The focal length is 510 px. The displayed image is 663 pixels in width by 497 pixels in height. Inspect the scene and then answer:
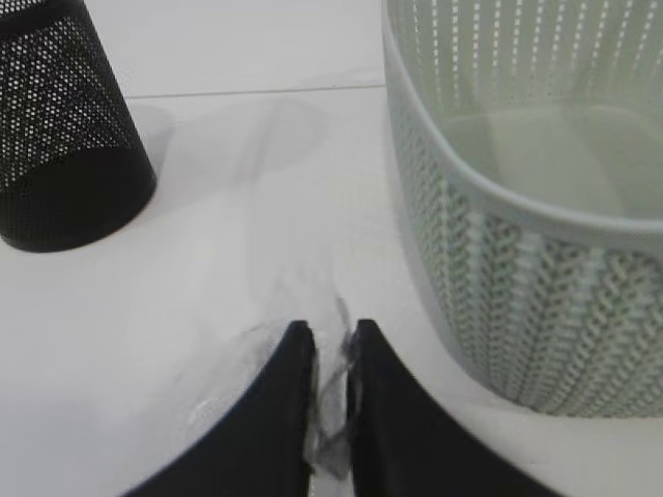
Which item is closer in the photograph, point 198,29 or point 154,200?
point 154,200

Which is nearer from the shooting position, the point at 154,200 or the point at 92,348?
the point at 92,348

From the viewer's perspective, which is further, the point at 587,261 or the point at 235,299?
the point at 235,299

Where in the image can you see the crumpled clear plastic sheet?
(334, 404)

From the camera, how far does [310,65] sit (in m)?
0.364

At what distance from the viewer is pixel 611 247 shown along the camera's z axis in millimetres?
92

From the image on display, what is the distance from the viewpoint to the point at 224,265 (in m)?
0.221

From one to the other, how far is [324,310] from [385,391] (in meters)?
0.112

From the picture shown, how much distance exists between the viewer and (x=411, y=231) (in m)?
0.225

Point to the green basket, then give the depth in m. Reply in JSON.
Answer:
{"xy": [518, 206], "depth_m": 0.095}

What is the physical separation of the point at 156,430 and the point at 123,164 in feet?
0.424

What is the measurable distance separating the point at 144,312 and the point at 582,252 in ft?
0.552

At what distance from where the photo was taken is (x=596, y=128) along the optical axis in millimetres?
263

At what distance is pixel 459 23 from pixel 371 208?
0.351 feet

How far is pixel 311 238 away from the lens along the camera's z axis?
0.228 m

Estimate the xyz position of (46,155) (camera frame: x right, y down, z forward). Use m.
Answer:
(-0.120, -0.030, 0.213)

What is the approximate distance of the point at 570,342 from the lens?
12.1 cm

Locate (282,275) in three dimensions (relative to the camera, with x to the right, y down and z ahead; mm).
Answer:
(-22, 20, 213)

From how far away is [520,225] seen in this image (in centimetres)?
9.7
